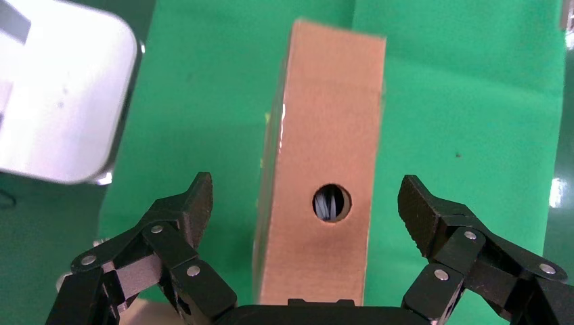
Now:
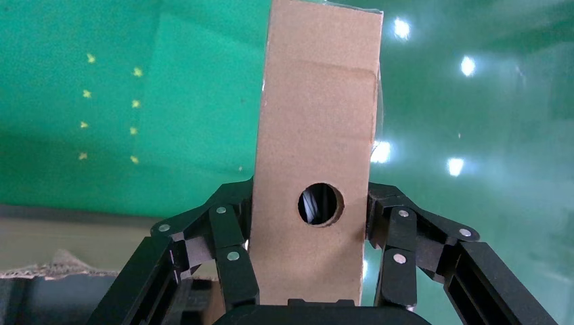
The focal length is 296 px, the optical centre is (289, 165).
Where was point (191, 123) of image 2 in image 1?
[388, 192]
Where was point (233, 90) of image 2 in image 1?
[444, 140]
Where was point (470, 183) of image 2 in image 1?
out of view
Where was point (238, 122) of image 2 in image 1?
[453, 186]
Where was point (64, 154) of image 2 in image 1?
[235, 239]
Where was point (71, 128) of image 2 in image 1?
[243, 207]
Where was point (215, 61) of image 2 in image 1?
[416, 102]
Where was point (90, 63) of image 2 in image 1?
[265, 123]
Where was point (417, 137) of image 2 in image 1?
out of view
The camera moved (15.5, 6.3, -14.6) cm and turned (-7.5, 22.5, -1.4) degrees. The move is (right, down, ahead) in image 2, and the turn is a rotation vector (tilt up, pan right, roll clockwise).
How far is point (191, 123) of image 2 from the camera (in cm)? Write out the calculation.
Match in image 1: (388, 192)
Lens distortion: small
With the camera's turn undone = (388, 192) rotated by (7.5, -22.5, 1.4) degrees = (268, 153)
Shift in x = 268 - 191 = 77 px
Pixels from centre = 268 - 289 = -21 px
Depth = (focal length * move right - pixels from centre * move ahead) / shift = (296 * 15.5 - (-21) * (-14.6)) / 77 = (4588 - 306.6) / 77 = 4281.4 / 77 = 55.6 cm
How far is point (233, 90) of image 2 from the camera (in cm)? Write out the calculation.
Match in image 1: (444, 140)
Lens distortion: small
With the camera's turn undone = (444, 140) rotated by (7.5, -22.5, 1.4) degrees = (318, 107)
Shift in x = 318 - 233 = 85 px
Pixels from centre = 318 - 289 = 29 px
Depth = (focal length * move right - pixels from centre * move ahead) / shift = (296 * 15.5 - 29 * (-14.6)) / 85 = (4588 - (-423.4)) / 85 = 5011.4 / 85 = 59.0 cm
